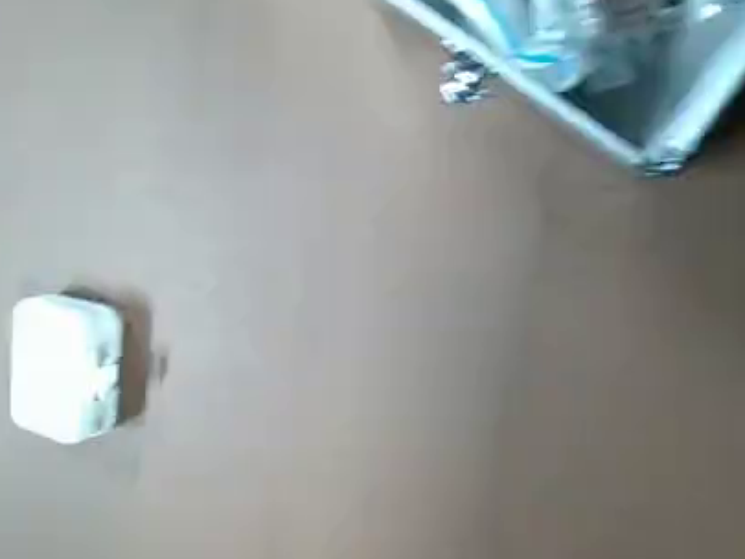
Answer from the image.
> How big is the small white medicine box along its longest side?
0.120 metres
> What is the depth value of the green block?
This photo doesn't show any green block.
